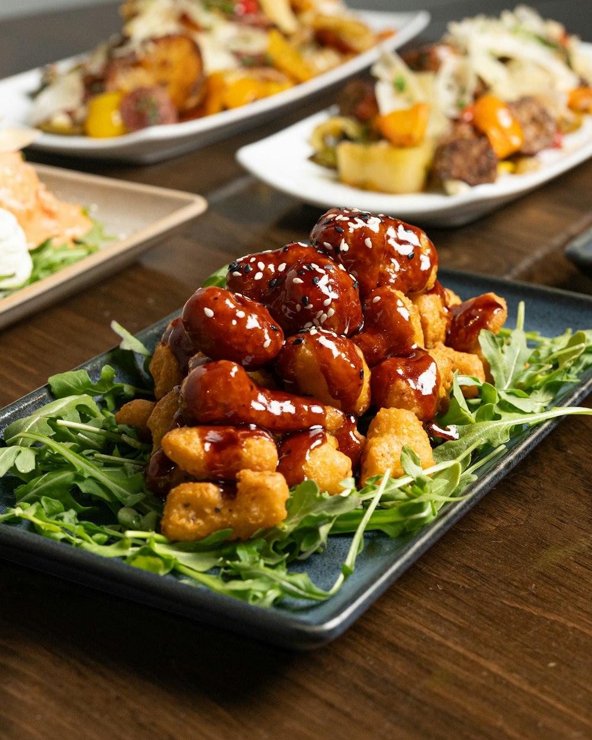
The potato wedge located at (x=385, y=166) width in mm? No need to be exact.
28
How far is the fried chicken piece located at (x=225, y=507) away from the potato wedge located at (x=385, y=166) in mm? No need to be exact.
376
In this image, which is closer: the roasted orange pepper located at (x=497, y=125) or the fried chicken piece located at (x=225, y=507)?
fried chicken piece
